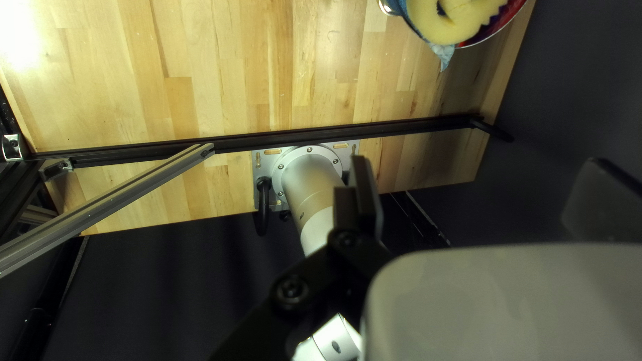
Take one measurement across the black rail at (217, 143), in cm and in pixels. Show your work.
Real size ≈ 73.2 cm
Edge pixels: (30, 154), (497, 127)
Apparent size = √((497 - 30)² + (154 - 127)²) = 468 px
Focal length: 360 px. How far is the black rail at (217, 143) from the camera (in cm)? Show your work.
Depth = focal length × real size / apparent size = 360 × 73.2 / 468 = 56.3 cm
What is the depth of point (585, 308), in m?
0.065
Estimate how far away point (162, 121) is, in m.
0.508
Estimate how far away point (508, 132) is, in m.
0.672
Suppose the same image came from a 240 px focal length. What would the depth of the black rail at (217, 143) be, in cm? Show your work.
Depth = focal length × real size / apparent size = 240 × 73.2 / 468 = 37.5 cm
